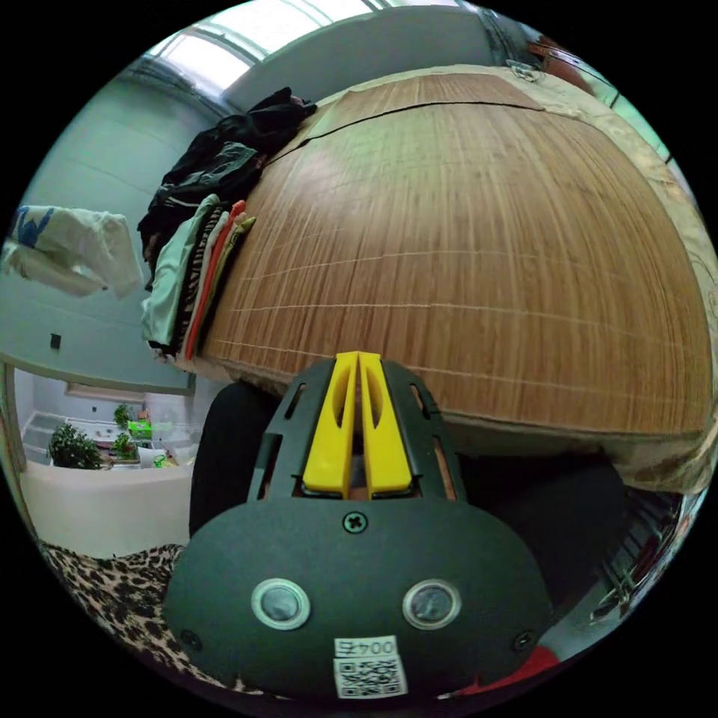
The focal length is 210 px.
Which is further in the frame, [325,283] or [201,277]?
[201,277]

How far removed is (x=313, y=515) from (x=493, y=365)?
193mm

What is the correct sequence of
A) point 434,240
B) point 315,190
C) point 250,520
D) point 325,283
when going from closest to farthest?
point 250,520 < point 434,240 < point 325,283 < point 315,190

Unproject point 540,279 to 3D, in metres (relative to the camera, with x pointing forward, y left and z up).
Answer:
(0.162, -0.192, 0.090)

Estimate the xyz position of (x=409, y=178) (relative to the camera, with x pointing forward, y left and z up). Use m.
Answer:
(0.257, -0.080, 0.305)

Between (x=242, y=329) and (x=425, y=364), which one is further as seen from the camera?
(x=242, y=329)

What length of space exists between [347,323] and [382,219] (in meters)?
0.168

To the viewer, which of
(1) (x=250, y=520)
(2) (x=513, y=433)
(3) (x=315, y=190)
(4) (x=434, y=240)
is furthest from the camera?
(3) (x=315, y=190)

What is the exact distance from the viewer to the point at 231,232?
420mm

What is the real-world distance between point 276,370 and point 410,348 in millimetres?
199

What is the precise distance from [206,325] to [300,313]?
1.131 ft

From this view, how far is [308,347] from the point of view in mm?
278

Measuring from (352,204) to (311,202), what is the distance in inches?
4.85

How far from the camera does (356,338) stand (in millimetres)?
247

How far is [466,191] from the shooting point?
0.212m

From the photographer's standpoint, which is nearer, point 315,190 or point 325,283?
point 325,283

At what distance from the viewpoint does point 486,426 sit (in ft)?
0.553

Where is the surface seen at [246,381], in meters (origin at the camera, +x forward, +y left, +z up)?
(0.348, 0.210, -0.031)

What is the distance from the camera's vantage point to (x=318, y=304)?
11.20 inches

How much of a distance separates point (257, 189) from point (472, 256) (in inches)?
29.94

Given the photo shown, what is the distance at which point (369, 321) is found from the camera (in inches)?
9.55

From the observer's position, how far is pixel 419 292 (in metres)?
0.220

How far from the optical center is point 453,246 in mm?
210
